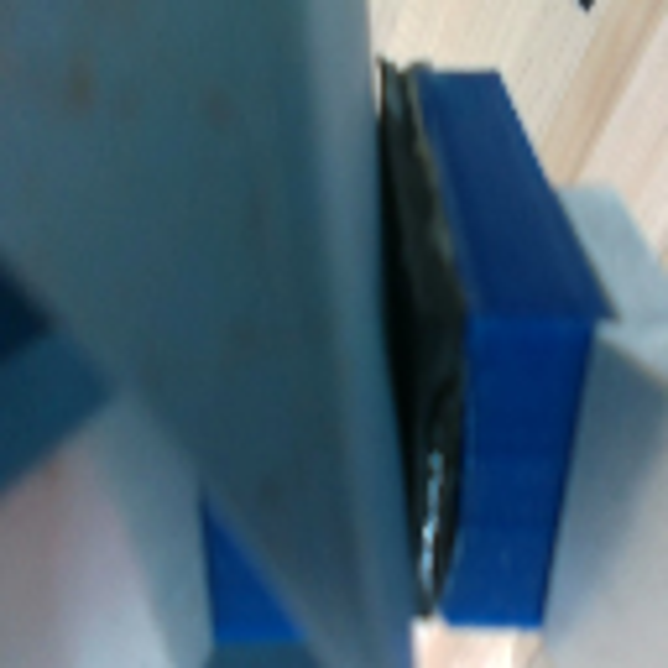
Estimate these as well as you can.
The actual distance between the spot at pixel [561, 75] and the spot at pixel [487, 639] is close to 36.3 cm.
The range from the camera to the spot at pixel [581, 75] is 35.3 cm.
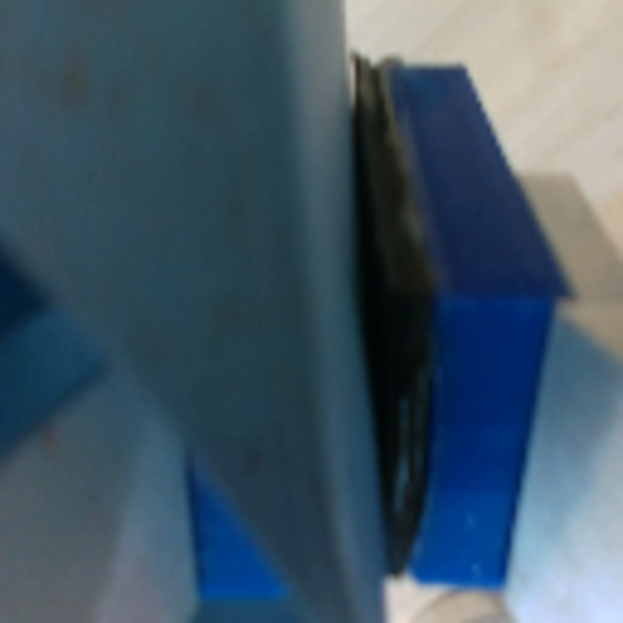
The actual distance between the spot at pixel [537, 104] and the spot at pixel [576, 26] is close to 2.9 cm.
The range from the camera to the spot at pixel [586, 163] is 29.6 cm.
